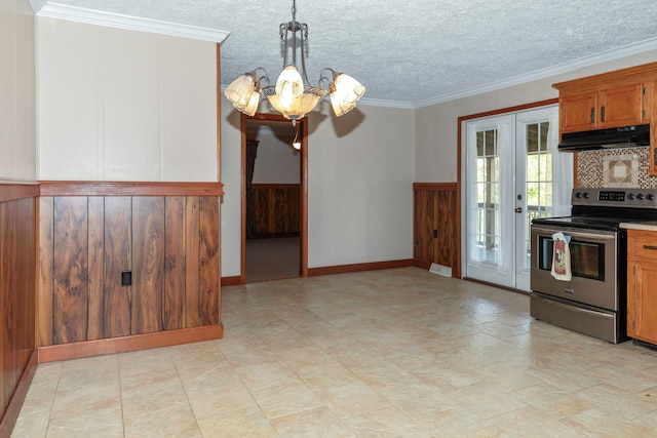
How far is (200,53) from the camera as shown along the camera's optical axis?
360 cm

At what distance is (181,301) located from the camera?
11.7 ft

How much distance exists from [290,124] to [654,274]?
583cm

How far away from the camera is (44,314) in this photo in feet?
10.4

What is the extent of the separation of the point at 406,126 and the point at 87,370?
523 cm

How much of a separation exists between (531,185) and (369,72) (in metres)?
2.18

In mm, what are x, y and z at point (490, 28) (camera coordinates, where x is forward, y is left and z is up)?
(3572, -1257, 1485)

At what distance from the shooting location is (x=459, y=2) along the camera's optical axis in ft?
10.1

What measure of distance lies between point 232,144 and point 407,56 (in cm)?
236

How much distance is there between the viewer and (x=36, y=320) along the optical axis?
3.13 m

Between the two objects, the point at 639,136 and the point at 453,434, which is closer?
the point at 453,434

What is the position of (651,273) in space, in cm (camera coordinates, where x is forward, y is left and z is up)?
(331, -233, -39)

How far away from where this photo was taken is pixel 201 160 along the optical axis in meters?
3.62

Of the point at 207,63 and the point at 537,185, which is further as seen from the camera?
the point at 537,185

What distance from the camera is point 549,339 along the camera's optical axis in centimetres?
363

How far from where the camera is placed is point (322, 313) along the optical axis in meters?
4.39

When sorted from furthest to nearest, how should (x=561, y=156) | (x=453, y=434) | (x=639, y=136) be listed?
(x=561, y=156), (x=639, y=136), (x=453, y=434)

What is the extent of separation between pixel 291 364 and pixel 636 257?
266 centimetres

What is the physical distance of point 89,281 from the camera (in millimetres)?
3279

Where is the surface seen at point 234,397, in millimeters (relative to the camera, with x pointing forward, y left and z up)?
(2629, 538, -1022)

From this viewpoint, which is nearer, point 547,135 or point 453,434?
point 453,434

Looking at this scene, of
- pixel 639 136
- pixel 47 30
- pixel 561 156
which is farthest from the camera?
pixel 561 156

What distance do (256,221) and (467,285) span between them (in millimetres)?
6474
